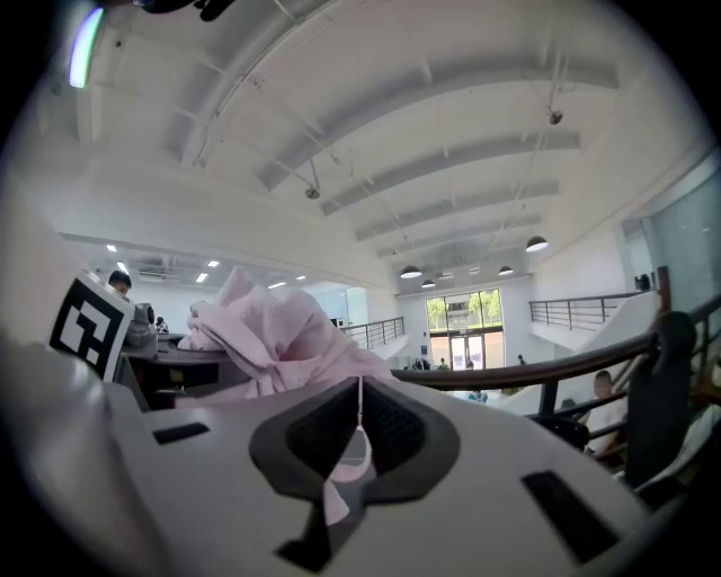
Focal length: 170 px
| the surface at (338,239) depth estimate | 4.29 m |
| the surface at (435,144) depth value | 2.15 m |
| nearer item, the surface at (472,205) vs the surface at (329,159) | the surface at (329,159) |
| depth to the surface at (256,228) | 2.43 m |
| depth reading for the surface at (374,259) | 5.80 m |
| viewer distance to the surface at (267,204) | 2.64 m |
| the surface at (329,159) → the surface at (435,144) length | 1.75 m |
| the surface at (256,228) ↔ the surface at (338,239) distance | 2.19 m |
